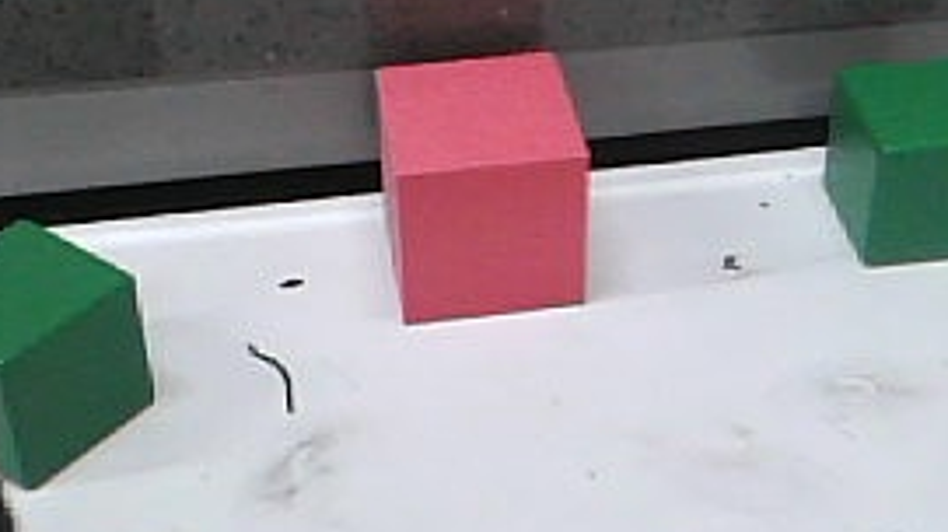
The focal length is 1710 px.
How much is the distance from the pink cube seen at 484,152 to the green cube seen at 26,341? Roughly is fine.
About 14 centimeters
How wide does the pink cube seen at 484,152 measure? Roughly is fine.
About 6 centimeters
